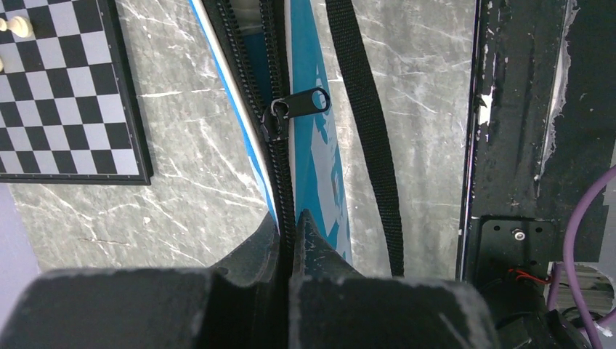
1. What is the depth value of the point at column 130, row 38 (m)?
~0.39 metres
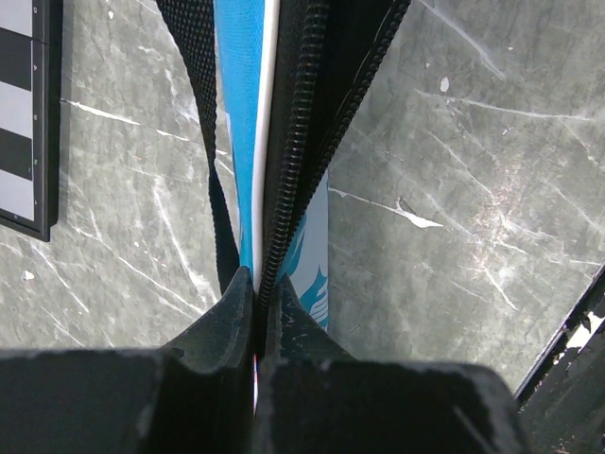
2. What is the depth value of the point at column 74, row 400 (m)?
~0.03 metres
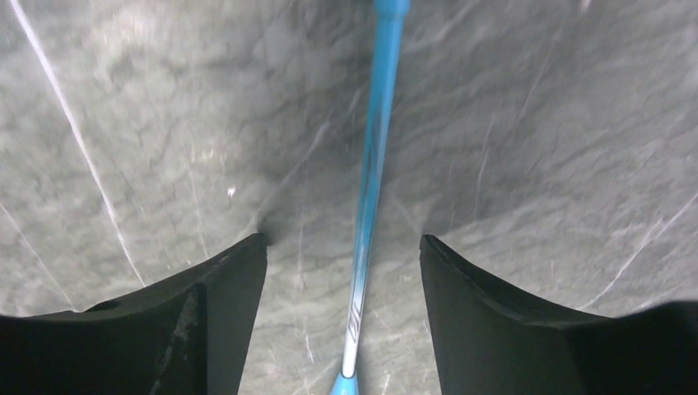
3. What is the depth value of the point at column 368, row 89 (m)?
~0.11 metres
